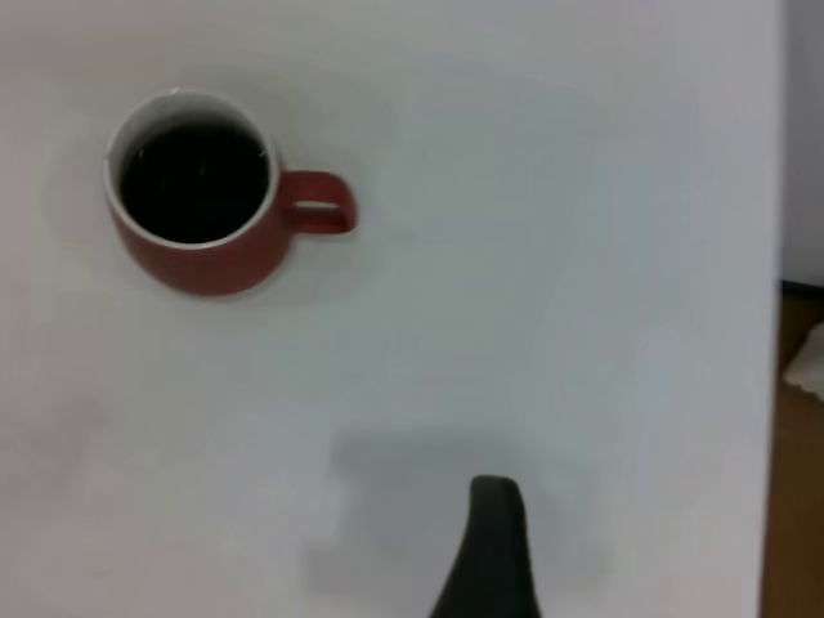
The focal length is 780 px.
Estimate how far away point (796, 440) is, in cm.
147.2
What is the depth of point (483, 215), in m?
0.489
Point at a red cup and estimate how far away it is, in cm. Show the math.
Location: (227, 264)
Edge pixels: (115, 132), (285, 253)
Size in pixels = sqrt((285 - 115)^2 + (253 - 132)^2) = 209 px
Physical size ≈ 10.6 cm
Distance = focal length * physical size / size in pixels = 780 * 10.6 / 209 = 39.6 cm
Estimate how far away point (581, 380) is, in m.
0.475
